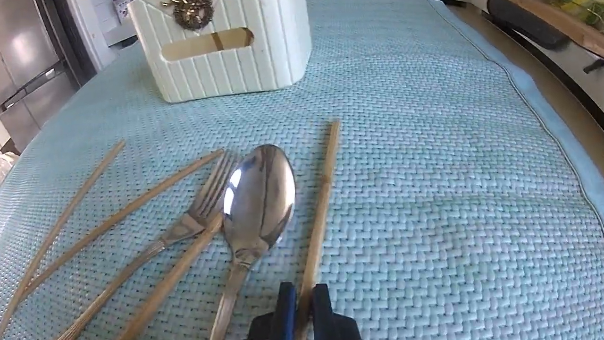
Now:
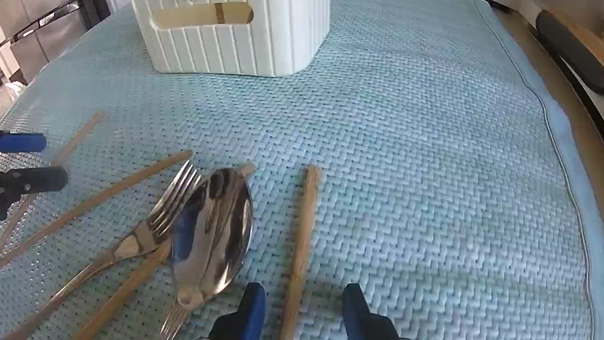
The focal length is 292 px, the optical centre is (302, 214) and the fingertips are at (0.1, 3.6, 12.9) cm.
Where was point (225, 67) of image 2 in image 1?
[232, 87]
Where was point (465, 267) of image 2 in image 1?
[473, 192]
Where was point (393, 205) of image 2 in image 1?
[401, 159]
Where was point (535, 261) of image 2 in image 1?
[530, 180]
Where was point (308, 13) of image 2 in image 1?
[297, 31]
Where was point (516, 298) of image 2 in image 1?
[524, 207]
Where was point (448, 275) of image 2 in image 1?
[462, 198]
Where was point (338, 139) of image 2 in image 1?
[344, 122]
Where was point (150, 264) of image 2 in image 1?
[203, 239]
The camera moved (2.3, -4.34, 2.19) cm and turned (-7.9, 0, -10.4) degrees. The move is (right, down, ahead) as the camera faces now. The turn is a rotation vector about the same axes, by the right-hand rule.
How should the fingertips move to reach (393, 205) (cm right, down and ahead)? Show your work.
In image 1: (401, 159)
Lens distortion: small
Without the rotation = (401, 159) rotated by (7.9, 0, 10.4) degrees = (416, 136)
Disparity in y = 136 - 205 = -69 px
Pixels from centre = 136 - 214 = -78 px
Depth = (focal length * move down - pixels from centre * move ahead) / disparity = (292 * (-4.34) - (-78) * 2.19) / (-69) = (-1267.28 - (-170.82)) / (-69) = -1096.46 / (-69) = 15.9 cm
Right of the camera = (x - centre x) * depth / focal length = (393 - 302) * 15.9 / 292 = 5.0 cm
Down from the camera = (y - centre y) * depth / focal length = (205 - 214) * 15.9 / 292 = -0.5 cm
From the fingertips = (right, down, depth) - fingertips = (5.0, -0.5, 15.9) - (0.1, 3.6, 12.9) = (4.9, -4.1, 3.0) cm
Between the fingers? no
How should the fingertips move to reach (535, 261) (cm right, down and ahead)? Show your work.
In image 1: (530, 180)
Lens distortion: too large to triangulate
Estimated depth: about 13.0 cm
Right of the camera: about 13.8 cm
Down from the camera: about 2.8 cm
From the fingertips = (right, down, depth) - fingertips = (13.8, 2.8, 13.0) - (0.1, 3.6, 12.9) = (13.7, -0.8, 0.1) cm
Between the fingers? no
